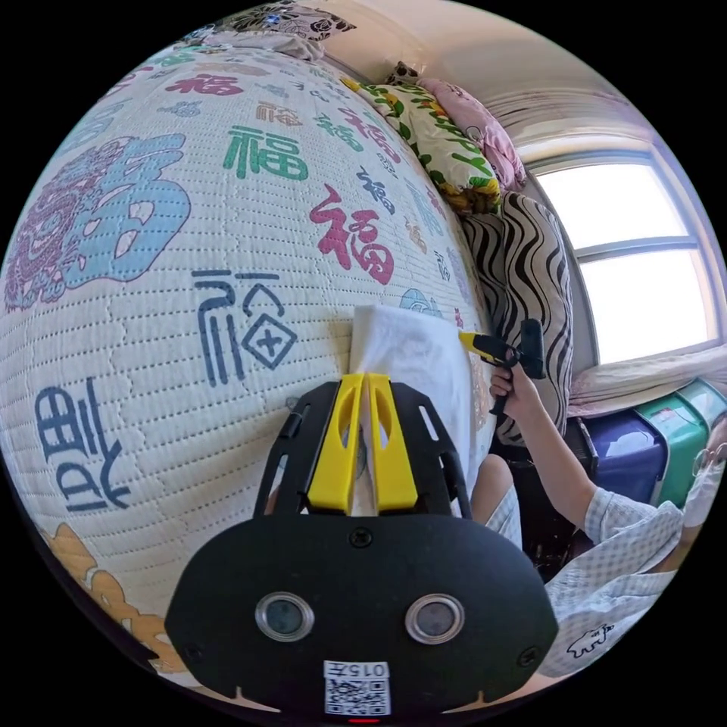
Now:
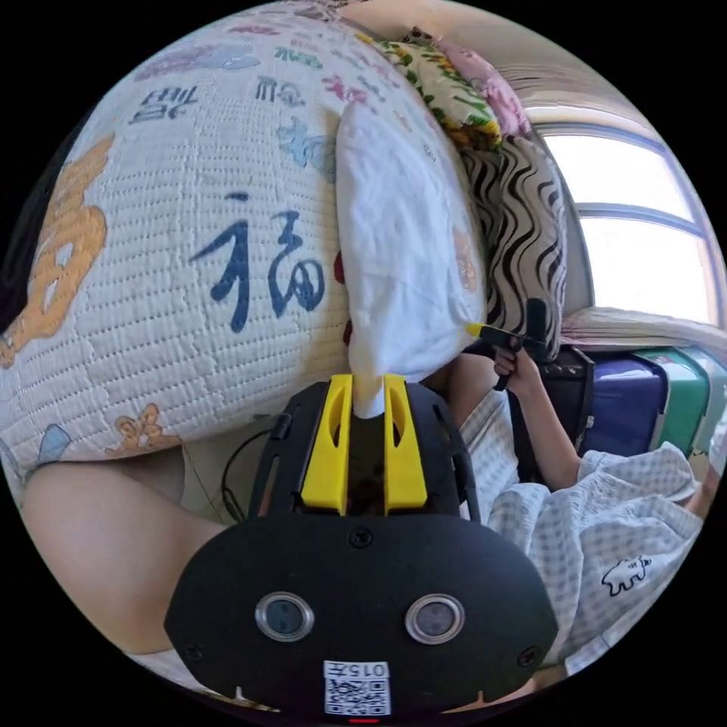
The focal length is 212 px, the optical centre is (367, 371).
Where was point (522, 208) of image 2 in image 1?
[532, 293]
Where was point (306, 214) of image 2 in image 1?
hidden
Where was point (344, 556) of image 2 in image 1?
on the gripper
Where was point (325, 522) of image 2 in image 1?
on the gripper
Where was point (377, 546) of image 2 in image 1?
on the gripper
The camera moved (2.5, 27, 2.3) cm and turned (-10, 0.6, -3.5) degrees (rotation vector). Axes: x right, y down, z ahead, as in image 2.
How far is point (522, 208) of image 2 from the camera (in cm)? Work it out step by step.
In image 1: (532, 293)
Lens distortion: too large to triangulate
Depth ≈ 52.8 cm
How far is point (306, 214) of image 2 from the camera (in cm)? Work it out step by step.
In image 1: hidden, so can't triangulate
Depth ≈ 15.9 cm
